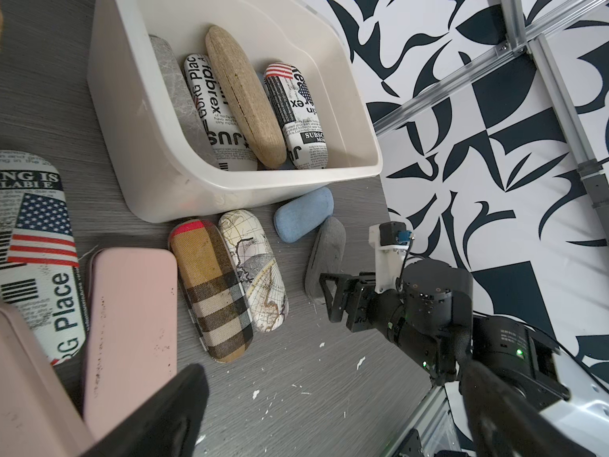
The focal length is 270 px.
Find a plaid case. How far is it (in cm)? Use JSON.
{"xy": [214, 293], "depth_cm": 29.5}
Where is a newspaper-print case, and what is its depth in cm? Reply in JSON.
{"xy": [25, 239], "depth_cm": 20.2}
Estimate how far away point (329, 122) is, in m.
0.42
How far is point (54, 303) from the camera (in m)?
0.20
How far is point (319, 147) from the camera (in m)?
0.36
